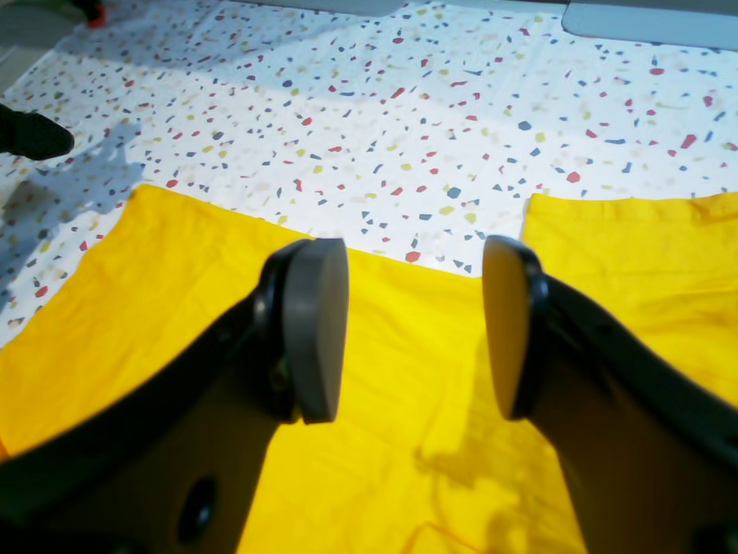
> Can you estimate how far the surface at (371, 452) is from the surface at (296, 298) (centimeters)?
Roughly 24.3 cm.
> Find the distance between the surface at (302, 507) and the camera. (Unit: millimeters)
Its depth is about 293 mm.
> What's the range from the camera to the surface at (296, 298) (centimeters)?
Depth: 8.6 cm.
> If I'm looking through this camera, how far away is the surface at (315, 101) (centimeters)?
Somewhere near 49.1 cm.
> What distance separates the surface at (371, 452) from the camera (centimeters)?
The surface at (371, 452) sits about 29.9 cm away.
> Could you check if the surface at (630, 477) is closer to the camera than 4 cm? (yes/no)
No
